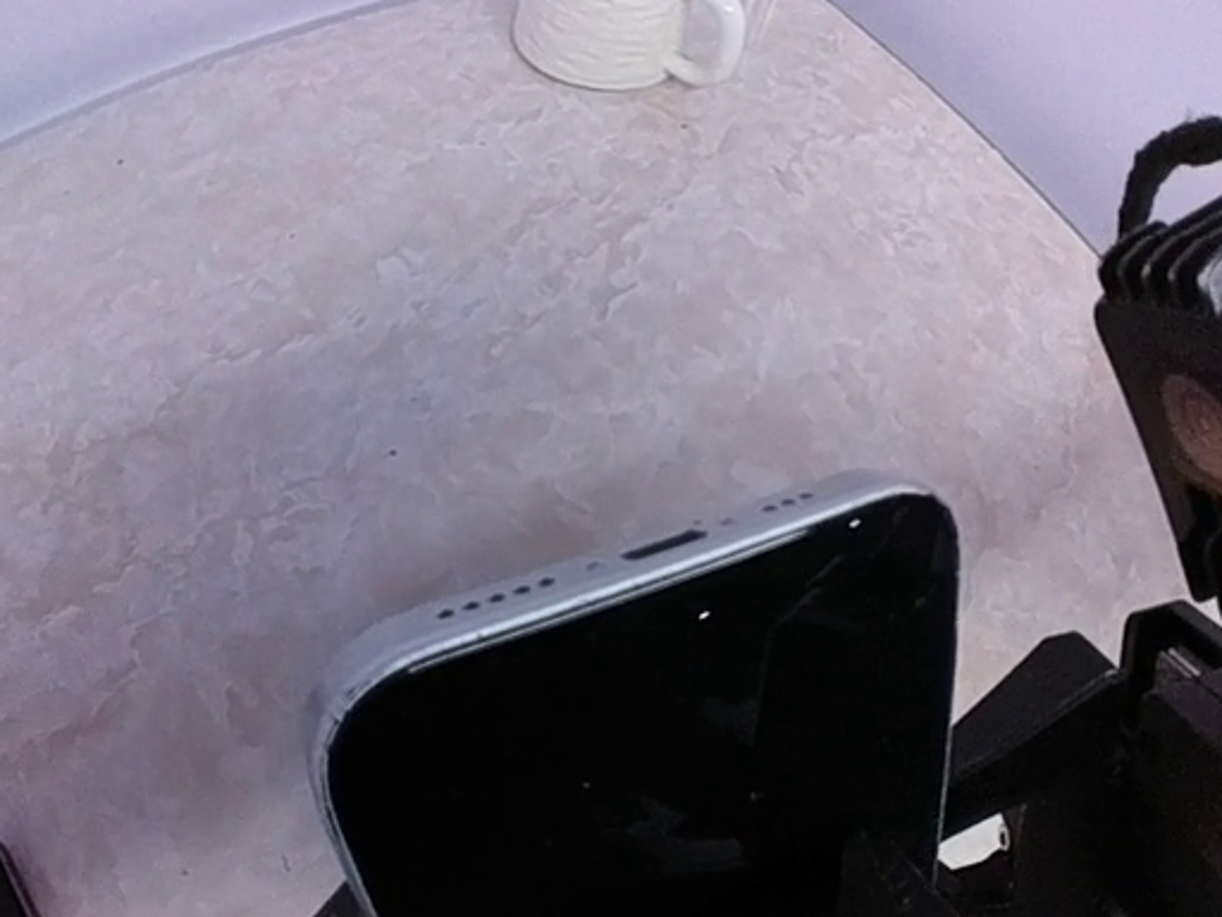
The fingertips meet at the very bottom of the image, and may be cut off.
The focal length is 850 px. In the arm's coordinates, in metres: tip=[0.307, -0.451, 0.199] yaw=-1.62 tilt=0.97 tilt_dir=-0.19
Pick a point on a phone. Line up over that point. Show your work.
Phone: pixel (602, 767)
Spot straight below the gripper: (628, 887)
Offset right in the image ≈ -0.007 m
Offset up in the image ≈ 0.011 m
Image right, in the arm's axes = (cos(yaw), sin(yaw)) = (cos(-1.62), sin(-1.62)) = (-0.049, -0.999)
Image up, in the arm's axes = (-sin(yaw), cos(yaw)) = (0.999, -0.049)
Move = offset right × image right + offset up × image up = -0.007 × (-0.049, -0.999) + 0.011 × (0.999, -0.049) = (0.011, 0.006) m
New position = tip + move = (0.307, -0.451) + (0.011, 0.006) = (0.318, -0.445) m
Length of the move = √(0.011² + 0.006²) = 0.013 m
Lined up before moving (within 0.02 m)? 0.013 < 0.02, so yes
